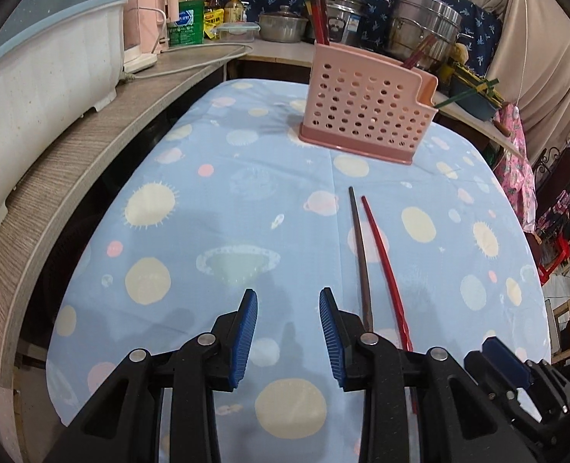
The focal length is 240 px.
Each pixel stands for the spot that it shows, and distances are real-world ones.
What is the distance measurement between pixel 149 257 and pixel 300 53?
70.1cm

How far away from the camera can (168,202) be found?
9.28 inches

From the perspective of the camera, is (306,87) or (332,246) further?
(306,87)

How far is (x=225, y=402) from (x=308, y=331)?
8.8cm

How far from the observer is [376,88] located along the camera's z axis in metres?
0.237

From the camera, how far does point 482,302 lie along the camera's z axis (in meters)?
0.200

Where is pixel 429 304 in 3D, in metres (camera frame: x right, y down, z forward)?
(0.145, 0.074, 0.197)

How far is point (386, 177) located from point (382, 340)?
0.889 feet

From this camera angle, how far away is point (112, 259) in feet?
0.620

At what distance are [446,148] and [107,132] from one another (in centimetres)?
59.5

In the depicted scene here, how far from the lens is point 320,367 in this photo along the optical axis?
161 mm

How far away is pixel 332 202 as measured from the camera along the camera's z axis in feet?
0.847

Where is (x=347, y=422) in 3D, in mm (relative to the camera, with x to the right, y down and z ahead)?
(48, 148, 134)

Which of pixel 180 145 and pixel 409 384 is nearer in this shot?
pixel 409 384

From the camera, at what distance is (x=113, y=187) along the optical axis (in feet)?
1.499

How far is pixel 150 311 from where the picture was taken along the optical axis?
169 millimetres

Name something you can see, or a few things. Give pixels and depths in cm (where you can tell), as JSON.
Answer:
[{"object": "wooden shelf", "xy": [76, 157]}, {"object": "brown chopstick", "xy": [361, 252], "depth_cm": 22.2}, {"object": "pink perforated utensil holder", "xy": [367, 107], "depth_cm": 26.2}, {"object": "white tub", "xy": [45, 72]}, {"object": "blue planet-print tablecloth", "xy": [210, 233], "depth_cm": 22.0}, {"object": "red chopstick", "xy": [383, 260], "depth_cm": 22.0}]

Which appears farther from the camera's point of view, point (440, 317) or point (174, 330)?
point (440, 317)
